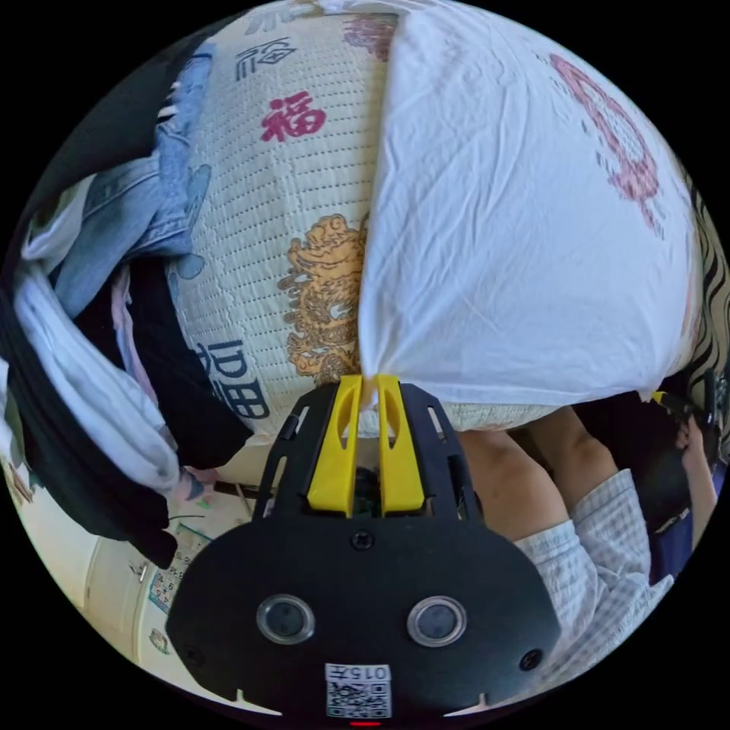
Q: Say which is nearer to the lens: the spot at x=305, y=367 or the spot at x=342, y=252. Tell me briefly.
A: Closer: the spot at x=342, y=252
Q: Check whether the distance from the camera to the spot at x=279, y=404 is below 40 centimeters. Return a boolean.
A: True
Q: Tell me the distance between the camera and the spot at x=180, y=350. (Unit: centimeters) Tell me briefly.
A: Somewhere near 14.5 centimeters.
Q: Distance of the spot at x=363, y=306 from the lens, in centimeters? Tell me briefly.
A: The camera is 13.7 centimeters from the spot at x=363, y=306.
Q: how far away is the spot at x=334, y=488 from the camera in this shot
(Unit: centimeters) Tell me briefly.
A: It's 6.5 centimeters away.
